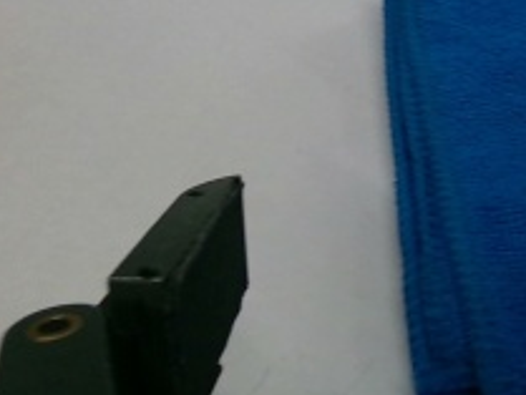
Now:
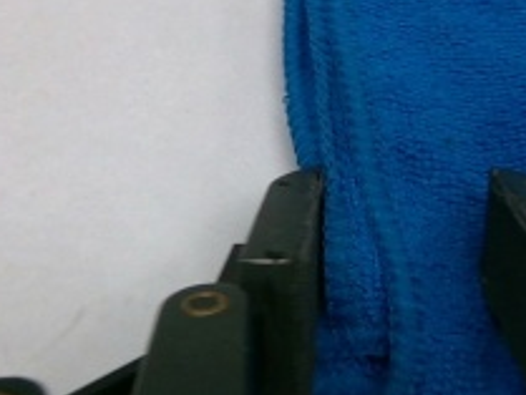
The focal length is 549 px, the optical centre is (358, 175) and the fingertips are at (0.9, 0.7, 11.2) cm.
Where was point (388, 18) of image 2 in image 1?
[470, 109]
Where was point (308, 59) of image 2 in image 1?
[409, 154]
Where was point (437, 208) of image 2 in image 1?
[520, 257]
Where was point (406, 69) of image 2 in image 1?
[488, 148]
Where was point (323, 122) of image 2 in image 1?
[421, 208]
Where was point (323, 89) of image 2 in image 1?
[421, 180]
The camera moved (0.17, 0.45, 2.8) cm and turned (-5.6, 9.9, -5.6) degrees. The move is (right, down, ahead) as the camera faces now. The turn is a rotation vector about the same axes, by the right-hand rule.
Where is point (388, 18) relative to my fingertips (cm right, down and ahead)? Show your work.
In image 1: (470, 109)
Lens distortion: small
Without the rotation = (470, 109) rotated by (5.6, -9.9, 5.6) degrees = (383, 62)
Disparity in y = 62 - 18 = 44 px
Pixels from centre = 62 - 175 = -113 px
Depth = (focal length · move down - pixels from centre · move ahead) / disparity = (549 · 0.45 - (-113) · 2.8) / 44 = (247.05 - (-316.4)) / 44 = 563.45 / 44 = 12.8 cm
Right of the camera = (x - centre x) · depth / focal length = (388 - 358) · 12.8 / 549 = 0.7 cm
Down from the camera = (y - centre y) · depth / focal length = (18 - 175) · 12.8 / 549 = -3.7 cm
Offset = (right, down, depth) - fingertips = (0.7, -3.7, 12.8) - (0.9, 0.7, 11.2) = (-0.2, -4.4, 1.6) cm
Between the fingers? no
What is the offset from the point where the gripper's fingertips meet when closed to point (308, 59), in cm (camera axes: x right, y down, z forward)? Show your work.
In image 1: (409, 154)
Lens distortion: small
Without the rotation = (409, 154) rotated by (5.6, -9.9, 5.6) degrees = (318, 100)
Disparity in y = 100 - 59 = 41 px
Pixels from centre = 100 - 175 = -75 px
Depth = (focal length · move down - pixels from centre · move ahead) / disparity = (549 · 0.45 - (-75) · 2.8) / 41 = (247.05 - (-210)) / 41 = 457.05 / 41 = 11.1 cm
Right of the camera = (x - centre x) · depth / focal length = (308 - 358) · 11.1 / 549 = -1.0 cm
Down from the camera = (y - centre y) · depth / focal length = (59 - 175) · 11.1 / 549 = -2.3 cm
Offset = (right, down, depth) - fingertips = (-1.0, -2.3, 11.1) - (0.9, 0.7, 11.2) = (-1.9, -3.0, -0.1) cm
Between the fingers? no
